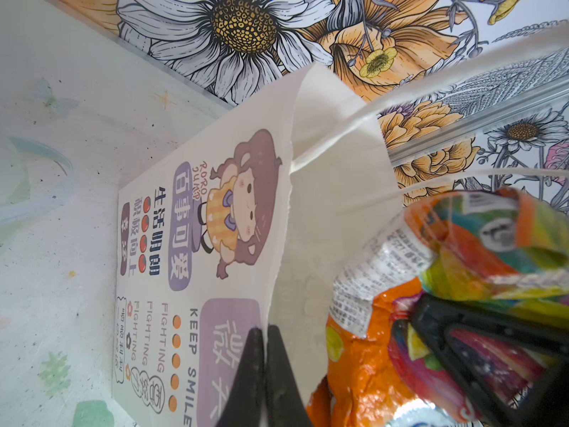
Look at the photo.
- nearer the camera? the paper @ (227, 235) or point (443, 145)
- The closer one is the paper @ (227, 235).
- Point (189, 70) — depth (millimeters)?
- The depth is 421 millimeters.
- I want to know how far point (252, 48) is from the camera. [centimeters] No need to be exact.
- 40 centimeters, roughly.
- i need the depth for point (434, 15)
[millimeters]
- Estimated at 392 millimeters.
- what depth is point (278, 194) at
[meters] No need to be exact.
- 0.10 meters.
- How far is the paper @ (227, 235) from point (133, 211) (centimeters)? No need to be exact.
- Roughly 16 centimeters in a straight line.
